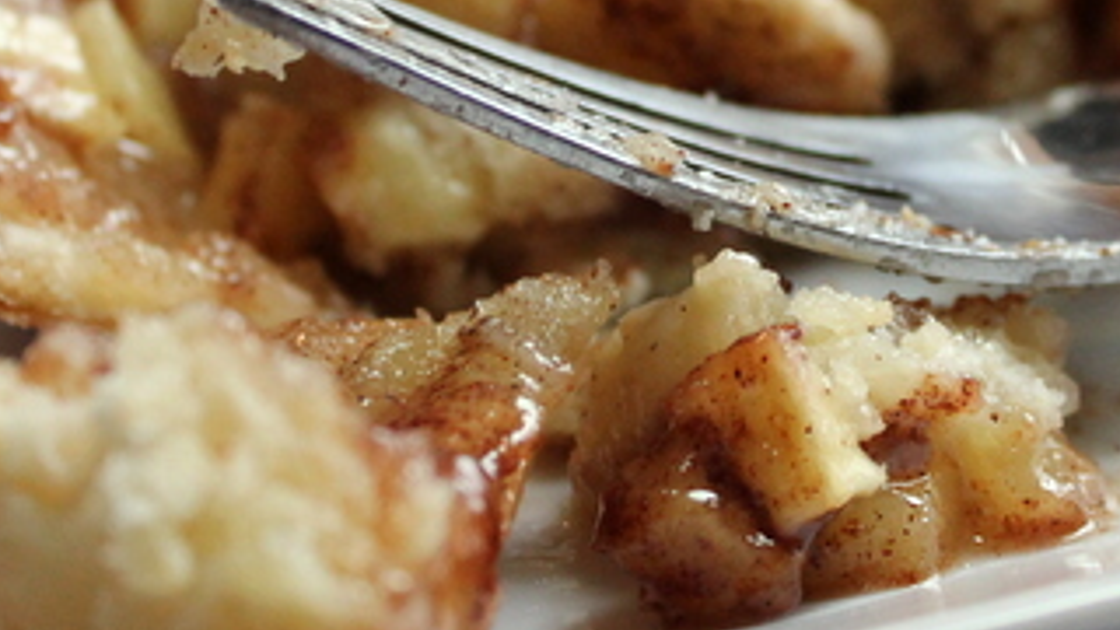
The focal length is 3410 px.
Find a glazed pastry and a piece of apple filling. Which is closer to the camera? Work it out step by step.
Glazed pastry: at (477, 253), depth: about 23.0 cm
Piece of apple filling: at (824, 442), depth: about 18.9 cm
Comparison: 18.9 < 23.0
Closer to the camera: piece of apple filling
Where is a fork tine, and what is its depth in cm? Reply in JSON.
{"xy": [491, 64], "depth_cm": 20.4}
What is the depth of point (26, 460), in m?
0.173
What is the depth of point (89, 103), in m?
0.230
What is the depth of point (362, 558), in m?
0.169
